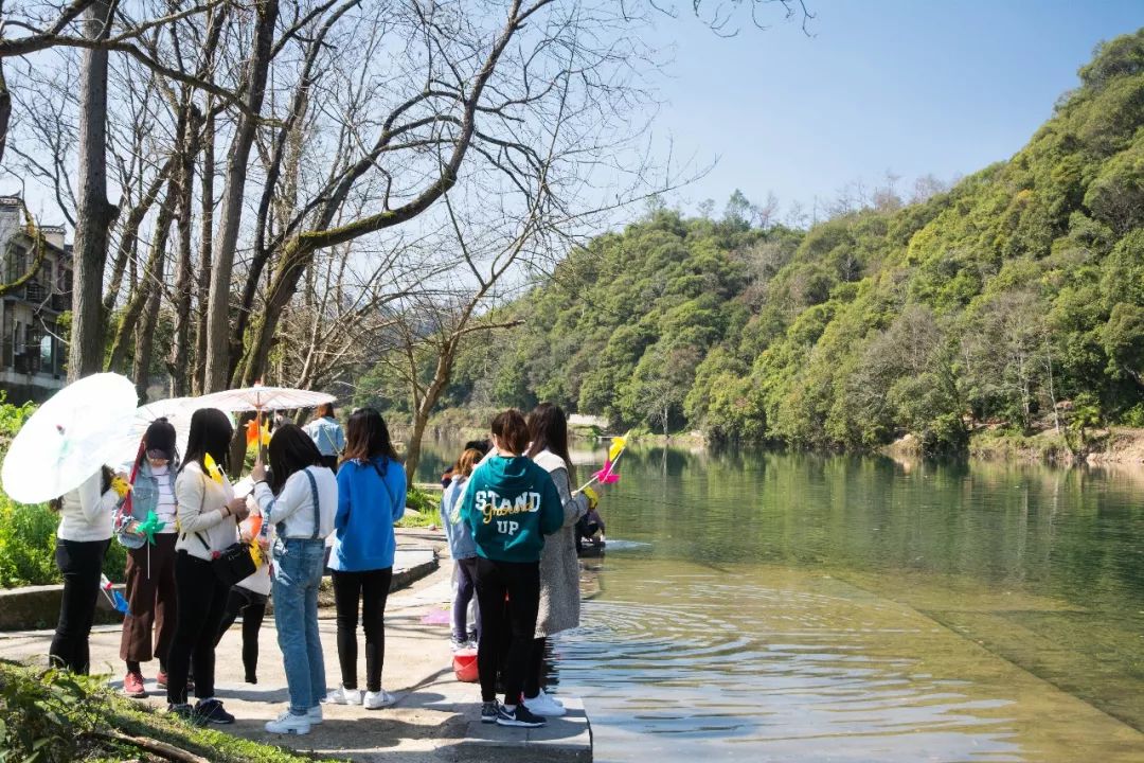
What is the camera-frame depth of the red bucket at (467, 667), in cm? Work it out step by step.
Edges: (466, 647), (466, 682)
Physical size across the line of sight: about 22.0 cm
Size in the image = 682 - 647 = 35 px
Focal length: about 1080 px
Distance = focal length * physical size / size in the image = 1080 * 22.0 / 35 = 678.9 cm
